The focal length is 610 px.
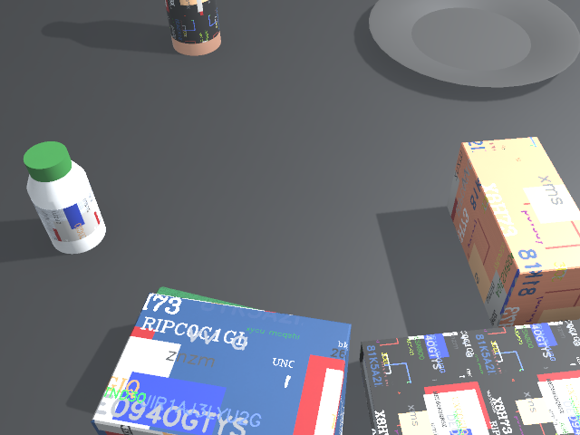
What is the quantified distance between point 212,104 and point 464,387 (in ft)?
1.26

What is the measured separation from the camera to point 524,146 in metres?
0.47

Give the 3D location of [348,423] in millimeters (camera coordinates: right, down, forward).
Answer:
(38, 134, 394)

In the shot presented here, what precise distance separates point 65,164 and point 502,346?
0.33 meters

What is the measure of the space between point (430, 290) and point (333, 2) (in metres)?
0.45

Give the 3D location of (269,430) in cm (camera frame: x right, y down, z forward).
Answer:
(-0.8, 7.9, 22.9)

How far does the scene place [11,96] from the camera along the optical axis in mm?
646

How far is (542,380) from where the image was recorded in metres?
0.38

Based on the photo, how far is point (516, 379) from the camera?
15.07 inches

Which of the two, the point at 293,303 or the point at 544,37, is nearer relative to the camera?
the point at 293,303

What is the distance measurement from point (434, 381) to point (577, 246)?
131mm

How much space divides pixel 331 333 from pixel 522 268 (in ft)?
0.61

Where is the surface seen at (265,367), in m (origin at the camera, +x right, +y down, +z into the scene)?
(-0.010, 0.060, 0.246)

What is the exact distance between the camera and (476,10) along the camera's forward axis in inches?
29.21

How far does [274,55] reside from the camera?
27.10 inches

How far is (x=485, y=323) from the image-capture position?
0.44 m

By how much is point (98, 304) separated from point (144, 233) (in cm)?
7.4

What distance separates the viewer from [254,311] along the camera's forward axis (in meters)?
0.27

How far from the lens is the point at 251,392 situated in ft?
0.79
